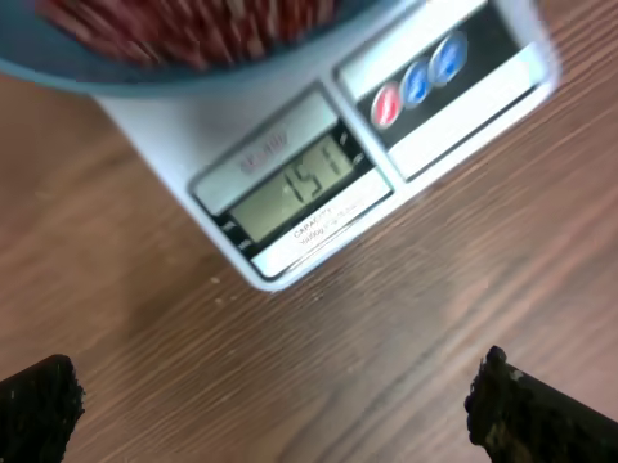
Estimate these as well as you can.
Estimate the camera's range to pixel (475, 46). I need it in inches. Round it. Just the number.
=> 7
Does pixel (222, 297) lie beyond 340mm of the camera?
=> nope
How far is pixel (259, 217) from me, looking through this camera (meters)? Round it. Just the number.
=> 0.18
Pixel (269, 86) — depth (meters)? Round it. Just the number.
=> 0.16
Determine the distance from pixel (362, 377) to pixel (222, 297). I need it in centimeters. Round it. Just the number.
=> 8
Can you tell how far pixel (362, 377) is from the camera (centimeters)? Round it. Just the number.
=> 21
